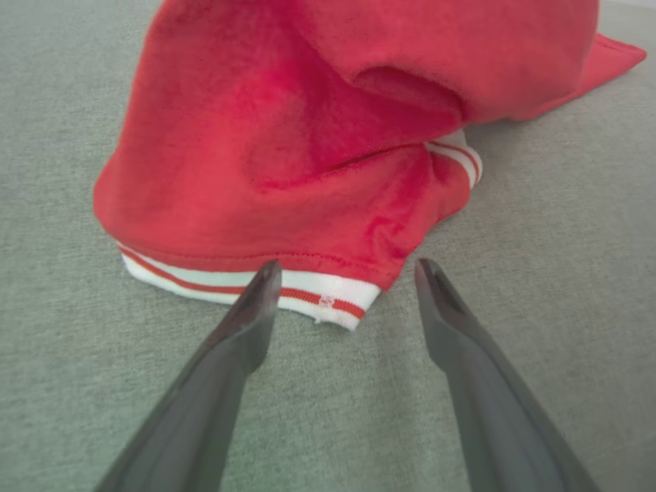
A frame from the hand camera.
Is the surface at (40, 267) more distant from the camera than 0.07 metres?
yep
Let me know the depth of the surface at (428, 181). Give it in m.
0.132 metres
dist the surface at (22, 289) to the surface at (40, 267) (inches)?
0.4 inches
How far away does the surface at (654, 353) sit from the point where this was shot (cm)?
12.5 centimetres
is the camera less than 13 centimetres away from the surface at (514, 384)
yep
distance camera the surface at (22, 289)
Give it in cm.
11.5 centimetres
